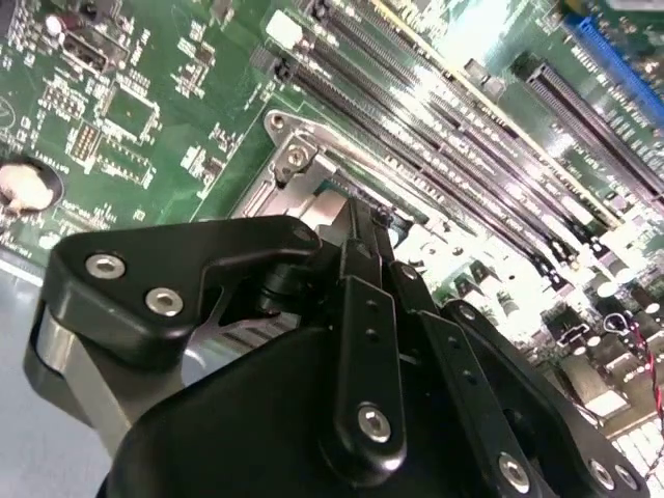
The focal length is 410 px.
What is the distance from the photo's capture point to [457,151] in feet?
0.51

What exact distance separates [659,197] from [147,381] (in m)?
0.19

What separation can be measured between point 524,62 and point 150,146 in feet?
0.46

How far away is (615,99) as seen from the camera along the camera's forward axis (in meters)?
0.15

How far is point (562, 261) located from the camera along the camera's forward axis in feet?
0.56

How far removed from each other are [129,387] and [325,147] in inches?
4.33

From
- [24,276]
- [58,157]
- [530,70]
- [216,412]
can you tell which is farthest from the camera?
[24,276]

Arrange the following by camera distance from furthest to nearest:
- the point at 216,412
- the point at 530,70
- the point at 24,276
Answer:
1. the point at 24,276
2. the point at 530,70
3. the point at 216,412

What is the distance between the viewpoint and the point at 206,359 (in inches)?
8.18

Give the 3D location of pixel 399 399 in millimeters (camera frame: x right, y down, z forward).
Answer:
(12, 26, 70)

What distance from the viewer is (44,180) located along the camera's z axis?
15.7 cm

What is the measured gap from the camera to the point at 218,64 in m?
0.14

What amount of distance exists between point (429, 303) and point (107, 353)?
79 mm

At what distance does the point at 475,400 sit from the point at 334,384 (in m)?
0.03

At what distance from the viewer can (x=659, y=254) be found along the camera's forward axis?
0.18 meters

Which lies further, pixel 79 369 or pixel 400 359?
pixel 400 359

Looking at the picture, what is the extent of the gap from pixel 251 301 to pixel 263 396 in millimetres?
42

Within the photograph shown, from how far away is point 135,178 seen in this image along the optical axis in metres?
0.16

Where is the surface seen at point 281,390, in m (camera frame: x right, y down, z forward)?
(-0.008, 0.025, 0.070)

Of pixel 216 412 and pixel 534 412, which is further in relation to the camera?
pixel 534 412

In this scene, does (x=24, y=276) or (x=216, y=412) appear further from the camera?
(x=24, y=276)

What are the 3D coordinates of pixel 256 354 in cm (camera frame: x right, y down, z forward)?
(-1.4, 2.0, 7.6)

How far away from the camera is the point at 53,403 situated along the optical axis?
7.9 centimetres
